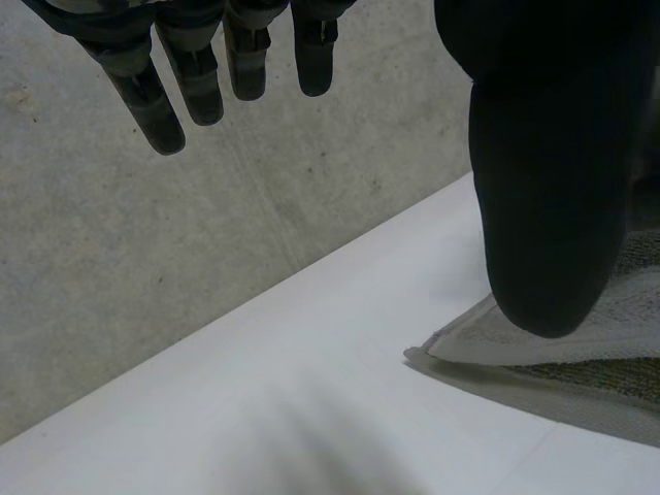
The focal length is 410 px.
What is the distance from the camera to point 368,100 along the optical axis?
30.34 inches

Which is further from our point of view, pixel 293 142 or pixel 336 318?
pixel 293 142

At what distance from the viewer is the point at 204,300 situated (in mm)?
660

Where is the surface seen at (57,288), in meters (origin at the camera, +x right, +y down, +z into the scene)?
(-0.390, 0.053, 0.572)

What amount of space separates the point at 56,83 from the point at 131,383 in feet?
1.430

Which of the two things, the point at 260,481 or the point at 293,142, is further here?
the point at 293,142

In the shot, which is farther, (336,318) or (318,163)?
(318,163)

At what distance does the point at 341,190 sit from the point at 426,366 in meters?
0.437

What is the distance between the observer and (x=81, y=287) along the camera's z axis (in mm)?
585

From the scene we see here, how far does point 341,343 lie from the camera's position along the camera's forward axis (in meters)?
0.474

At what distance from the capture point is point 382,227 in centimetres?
77.3

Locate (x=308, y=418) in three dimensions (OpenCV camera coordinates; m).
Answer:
(-0.022, 0.164, 0.396)

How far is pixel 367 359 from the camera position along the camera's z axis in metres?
0.432

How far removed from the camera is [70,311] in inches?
22.84

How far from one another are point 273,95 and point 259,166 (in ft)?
0.412

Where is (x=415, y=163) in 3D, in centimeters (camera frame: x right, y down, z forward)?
(17.1, -17.8, 82.5)

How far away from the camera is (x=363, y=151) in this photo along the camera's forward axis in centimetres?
77.2

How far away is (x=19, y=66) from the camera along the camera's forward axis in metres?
0.541

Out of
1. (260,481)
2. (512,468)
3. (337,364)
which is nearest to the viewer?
(512,468)

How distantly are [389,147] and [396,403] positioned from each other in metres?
0.553

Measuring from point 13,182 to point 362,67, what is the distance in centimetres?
59.3

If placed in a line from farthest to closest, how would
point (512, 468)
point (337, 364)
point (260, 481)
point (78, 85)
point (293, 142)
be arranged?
point (293, 142) → point (78, 85) → point (337, 364) → point (260, 481) → point (512, 468)

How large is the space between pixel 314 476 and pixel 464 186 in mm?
637
